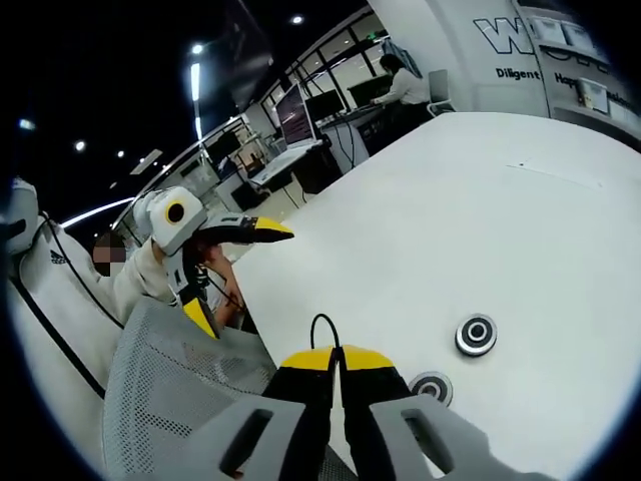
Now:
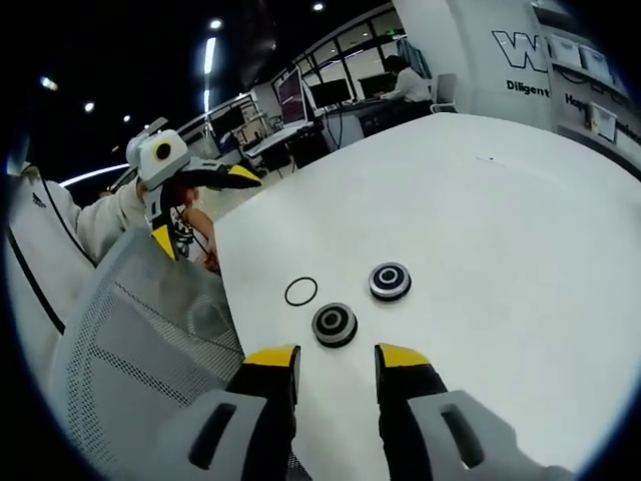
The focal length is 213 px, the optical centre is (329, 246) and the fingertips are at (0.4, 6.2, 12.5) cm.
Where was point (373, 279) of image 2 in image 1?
[460, 334]
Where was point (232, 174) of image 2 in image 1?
[260, 229]
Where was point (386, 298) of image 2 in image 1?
[473, 355]
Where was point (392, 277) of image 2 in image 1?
[481, 333]
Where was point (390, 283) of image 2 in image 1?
[479, 340]
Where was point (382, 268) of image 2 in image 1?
[470, 321]
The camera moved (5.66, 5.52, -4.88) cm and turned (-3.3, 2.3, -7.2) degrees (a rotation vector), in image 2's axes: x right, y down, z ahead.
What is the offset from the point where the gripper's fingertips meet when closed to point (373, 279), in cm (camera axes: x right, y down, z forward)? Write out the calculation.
Same point in image 1: (460, 334)
Lens distortion: too large to triangulate
Depth by eye ≈ 21.1 cm
Right of the camera = (x - centre x) × depth / focal length = (373 - 329) × 21.1 / 213 = 4.4 cm
Down from the camera = (y - centre y) × depth / focal length = (279 - 246) × 21.1 / 213 = 3.3 cm
From the fingertips = (right, down, depth) - fingertips = (4.4, 3.3, 21.1) - (0.4, 6.2, 12.5) = (4.0, -2.9, 8.6) cm
Between the fingers? no
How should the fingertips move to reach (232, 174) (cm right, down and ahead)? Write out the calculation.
Same point in image 1: (260, 229)
Lens distortion: too large to triangulate
Depth by eye ≈ 24.2 cm
Right of the camera ≈ -12.4 cm
Down from the camera ≈ -9.2 cm
From the fingertips = (right, down, depth) - fingertips = (-12.4, -9.2, 24.2) - (0.4, 6.2, 12.5) = (-12.8, -15.4, 11.7) cm
Between the fingers? no
